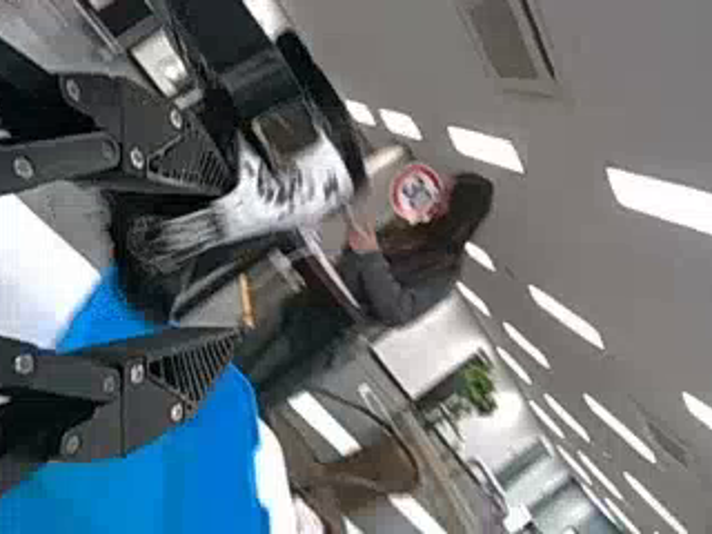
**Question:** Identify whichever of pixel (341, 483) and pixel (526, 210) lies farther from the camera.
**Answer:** pixel (526, 210)

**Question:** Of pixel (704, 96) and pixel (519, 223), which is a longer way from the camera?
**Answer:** pixel (519, 223)

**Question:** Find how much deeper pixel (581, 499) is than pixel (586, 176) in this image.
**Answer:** about 5.51 metres

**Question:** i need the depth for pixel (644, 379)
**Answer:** about 4.71 metres

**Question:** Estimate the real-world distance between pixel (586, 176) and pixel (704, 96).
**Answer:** about 1.29 metres

